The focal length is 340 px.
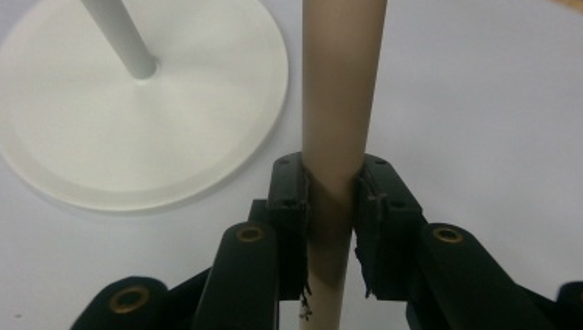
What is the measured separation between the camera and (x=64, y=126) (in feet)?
0.747

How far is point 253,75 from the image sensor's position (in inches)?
9.69

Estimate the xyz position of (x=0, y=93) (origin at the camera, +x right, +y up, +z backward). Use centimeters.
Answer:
(-20.0, 4.9, -23.3)

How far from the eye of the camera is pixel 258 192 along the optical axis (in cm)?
22.6

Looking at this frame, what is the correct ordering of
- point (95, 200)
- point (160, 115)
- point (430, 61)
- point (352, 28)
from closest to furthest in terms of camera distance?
1. point (352, 28)
2. point (95, 200)
3. point (160, 115)
4. point (430, 61)

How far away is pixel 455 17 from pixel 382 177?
0.260 m

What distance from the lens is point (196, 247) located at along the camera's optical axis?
8.37 inches

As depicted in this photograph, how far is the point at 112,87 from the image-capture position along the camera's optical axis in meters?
0.239

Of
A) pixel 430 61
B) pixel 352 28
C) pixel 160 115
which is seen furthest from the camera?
pixel 430 61

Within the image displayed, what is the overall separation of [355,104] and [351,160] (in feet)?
0.051

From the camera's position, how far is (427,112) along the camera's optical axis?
25.2 cm

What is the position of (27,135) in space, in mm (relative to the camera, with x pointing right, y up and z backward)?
(-175, 20, -224)

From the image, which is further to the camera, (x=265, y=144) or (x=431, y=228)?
(x=265, y=144)

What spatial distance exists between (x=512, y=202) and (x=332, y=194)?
0.200 m

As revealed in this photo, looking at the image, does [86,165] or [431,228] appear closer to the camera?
[431,228]

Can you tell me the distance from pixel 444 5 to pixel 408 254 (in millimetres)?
283

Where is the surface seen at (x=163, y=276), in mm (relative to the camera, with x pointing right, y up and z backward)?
(-78, -68, -206)

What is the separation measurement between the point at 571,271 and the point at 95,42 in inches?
14.47

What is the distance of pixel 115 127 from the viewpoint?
0.752ft

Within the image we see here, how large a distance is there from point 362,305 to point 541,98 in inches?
8.40

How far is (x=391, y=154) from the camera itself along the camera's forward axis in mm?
239

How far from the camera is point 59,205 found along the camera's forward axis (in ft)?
0.718
